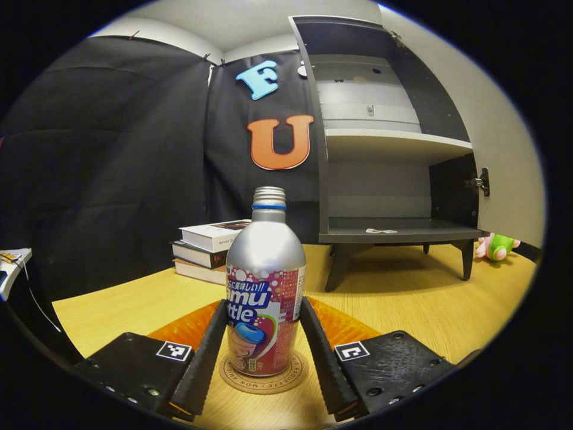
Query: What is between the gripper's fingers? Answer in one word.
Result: Bottle
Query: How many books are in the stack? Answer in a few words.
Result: Three books
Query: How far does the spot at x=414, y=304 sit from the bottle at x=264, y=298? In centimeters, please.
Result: It's about 31 centimetres.
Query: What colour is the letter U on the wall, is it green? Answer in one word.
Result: Orange
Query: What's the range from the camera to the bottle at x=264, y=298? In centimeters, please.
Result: About 10 centimetres.
